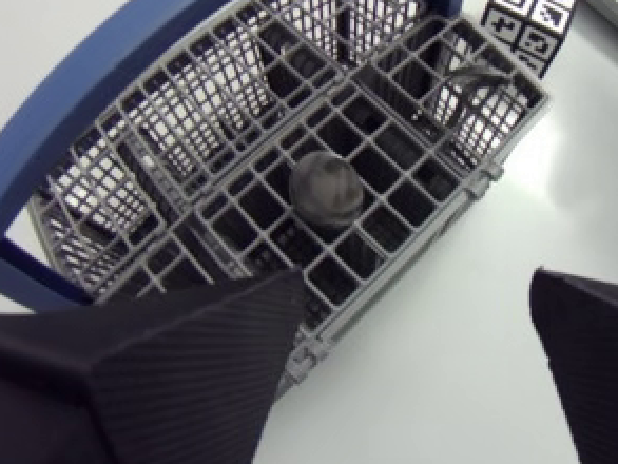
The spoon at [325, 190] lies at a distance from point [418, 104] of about six centimetres.
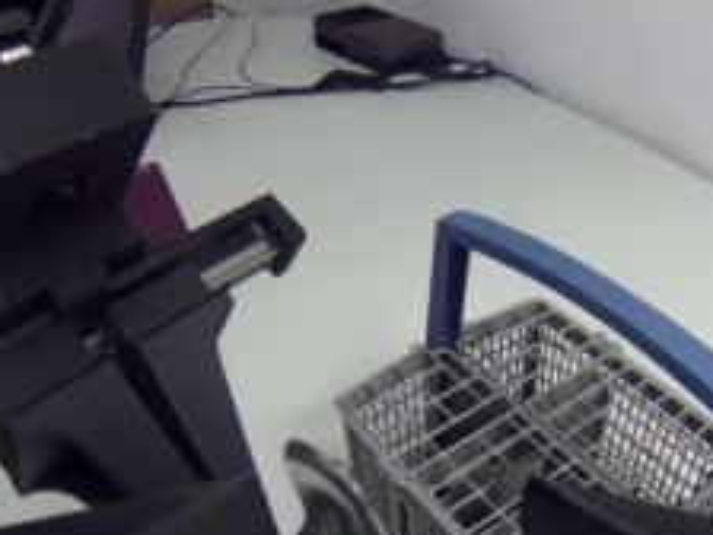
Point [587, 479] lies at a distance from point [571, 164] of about fifty-eight centimetres.
